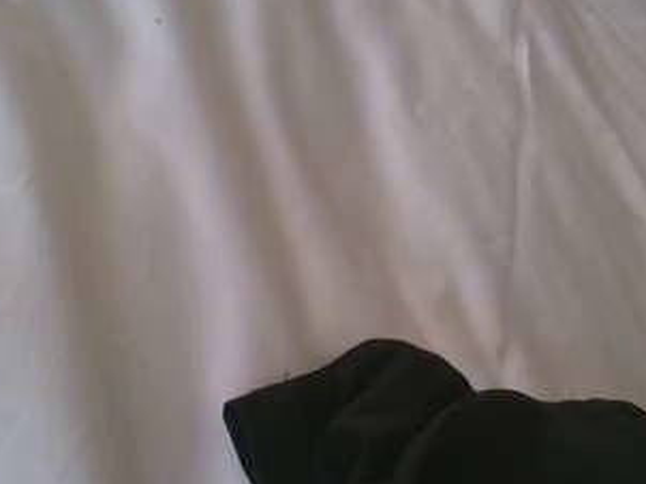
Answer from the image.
Q: Give me the range from the camera to the spot at 262,365. (in millimeters) Roughly is fine.
A: 248
Q: I need the actual distance from the spot at 163,243 to the spot at 443,215, not the on-screen one. (in millimeters) Roughly is fine.
A: 162
Q: Which has the larger distance to the camera, the spot at 351,260 or the spot at 84,101?
A: spot at 351,260
Q: How far from the camera would you say the spot at 69,1 is? (in millimeters) Roughly is fine.
A: 309
Q: What depth does the camera see the spot at 163,243 at? (in millimeters) Roughly is fine.
A: 255
Q: Can you estimate how far the spot at 69,1 is from the spot at 262,365? (in millimeters) Roughly is fine.
A: 154
Q: What's the z-distance of the spot at 443,215 from the camera? (in millimeters) Roughly is fine.
A: 380
